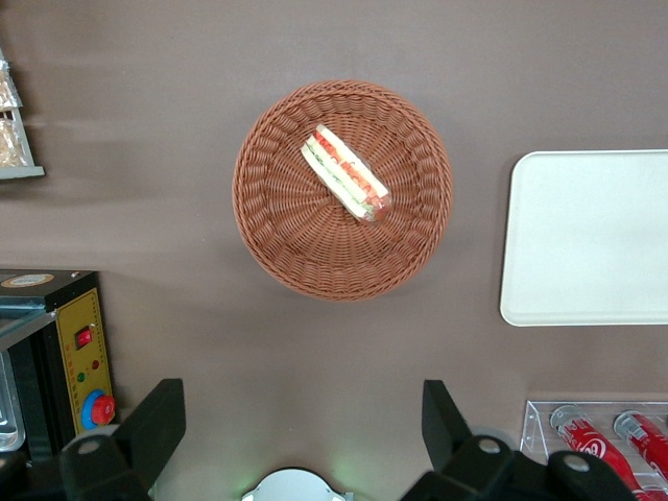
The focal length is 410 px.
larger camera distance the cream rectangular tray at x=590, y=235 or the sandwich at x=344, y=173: cream rectangular tray
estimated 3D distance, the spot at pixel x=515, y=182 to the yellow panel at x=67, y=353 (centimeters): 67.9
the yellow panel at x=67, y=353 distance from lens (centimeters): 55.9
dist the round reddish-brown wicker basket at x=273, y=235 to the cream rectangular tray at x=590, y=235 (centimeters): 47.3
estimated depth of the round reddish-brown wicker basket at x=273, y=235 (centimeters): 59.4
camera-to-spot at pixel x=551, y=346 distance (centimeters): 65.5
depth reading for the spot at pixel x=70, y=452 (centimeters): 10.2
